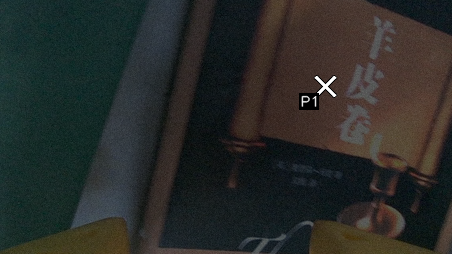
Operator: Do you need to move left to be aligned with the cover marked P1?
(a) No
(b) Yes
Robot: a
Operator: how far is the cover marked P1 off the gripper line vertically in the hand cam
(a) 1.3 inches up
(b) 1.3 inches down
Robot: a
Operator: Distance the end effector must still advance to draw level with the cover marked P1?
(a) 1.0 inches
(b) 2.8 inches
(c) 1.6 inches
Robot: c
